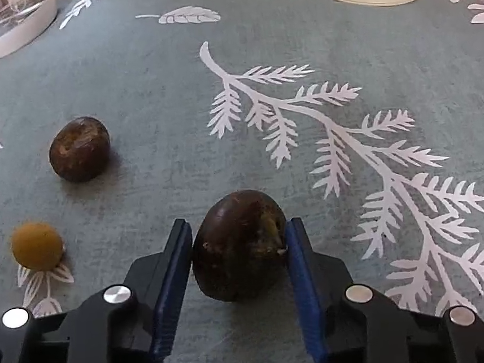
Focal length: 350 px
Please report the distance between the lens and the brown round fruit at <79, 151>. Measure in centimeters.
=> Looks like 18.9 cm.
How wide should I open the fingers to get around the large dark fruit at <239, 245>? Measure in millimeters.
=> About 30 mm, judging by the image.
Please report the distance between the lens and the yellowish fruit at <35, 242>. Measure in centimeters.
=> The depth is 14.6 cm.
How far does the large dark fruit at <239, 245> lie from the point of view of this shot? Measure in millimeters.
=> Looks like 105 mm.
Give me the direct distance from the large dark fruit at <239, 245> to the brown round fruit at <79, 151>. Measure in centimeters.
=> Looks like 12.9 cm.
